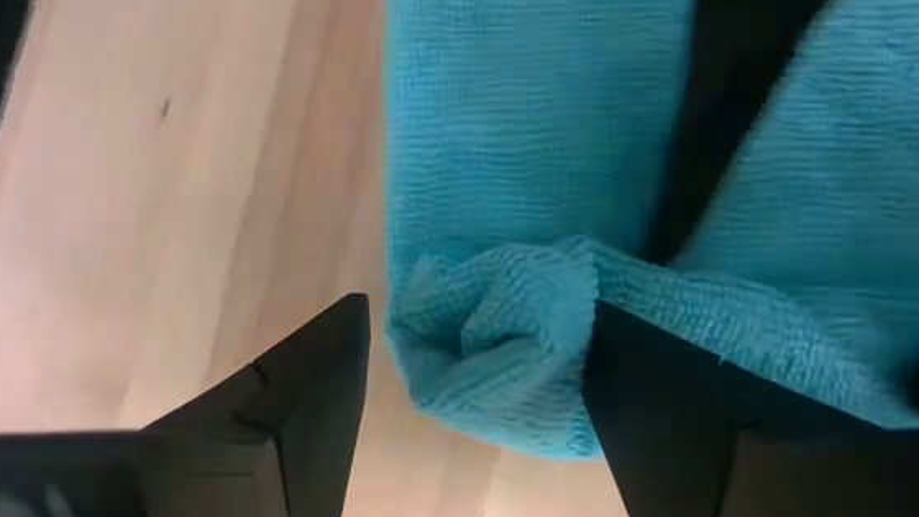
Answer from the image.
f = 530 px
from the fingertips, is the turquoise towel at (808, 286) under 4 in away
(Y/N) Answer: Y
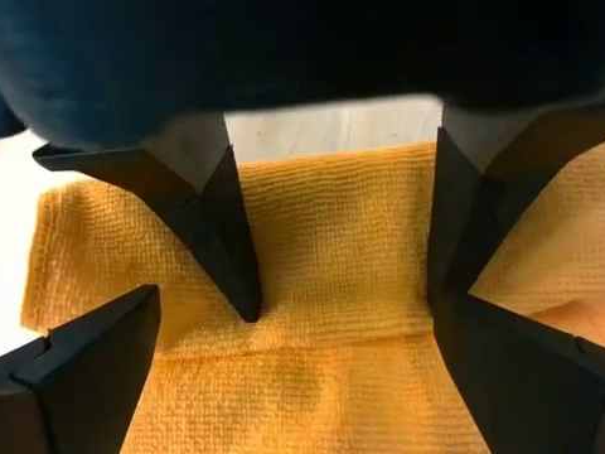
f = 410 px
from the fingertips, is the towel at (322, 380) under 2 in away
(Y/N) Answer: Y
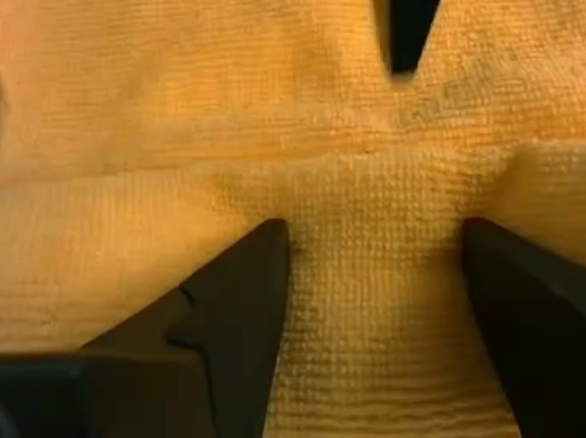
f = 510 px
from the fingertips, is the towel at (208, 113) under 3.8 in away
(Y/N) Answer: Y
